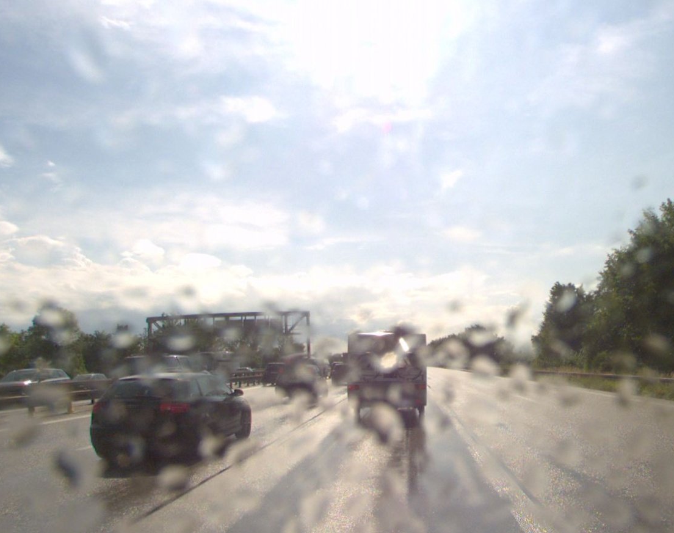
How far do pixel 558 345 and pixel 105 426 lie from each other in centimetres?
4981

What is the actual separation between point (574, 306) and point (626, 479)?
49393 millimetres

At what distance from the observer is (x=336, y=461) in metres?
8.79

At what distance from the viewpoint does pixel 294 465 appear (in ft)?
28.2

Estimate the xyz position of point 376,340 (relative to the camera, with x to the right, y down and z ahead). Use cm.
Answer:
(111, 197, 1561)

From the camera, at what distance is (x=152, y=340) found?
76.6 m

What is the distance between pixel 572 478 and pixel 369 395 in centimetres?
876

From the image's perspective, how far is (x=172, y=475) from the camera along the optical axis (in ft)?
27.7

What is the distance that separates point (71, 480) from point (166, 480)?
4.44ft

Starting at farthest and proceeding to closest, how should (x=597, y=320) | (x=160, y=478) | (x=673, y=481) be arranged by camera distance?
1. (x=597, y=320)
2. (x=160, y=478)
3. (x=673, y=481)

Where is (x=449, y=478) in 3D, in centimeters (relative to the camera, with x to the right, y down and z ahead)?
(145, 268, 721)

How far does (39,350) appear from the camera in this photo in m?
65.4

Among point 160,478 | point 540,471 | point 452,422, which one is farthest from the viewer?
point 452,422

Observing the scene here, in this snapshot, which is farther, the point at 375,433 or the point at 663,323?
the point at 663,323

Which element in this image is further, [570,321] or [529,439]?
[570,321]

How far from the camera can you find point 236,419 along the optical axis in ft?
37.8

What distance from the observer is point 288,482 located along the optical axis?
727 centimetres

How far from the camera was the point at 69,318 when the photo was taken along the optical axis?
2747 inches

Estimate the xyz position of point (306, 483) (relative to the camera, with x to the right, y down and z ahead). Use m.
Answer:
(-0.38, 2.70, 7.21)

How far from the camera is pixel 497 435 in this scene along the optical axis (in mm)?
11563

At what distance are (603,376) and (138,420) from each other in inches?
1099

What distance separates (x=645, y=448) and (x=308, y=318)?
2617 inches

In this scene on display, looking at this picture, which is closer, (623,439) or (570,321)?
(623,439)
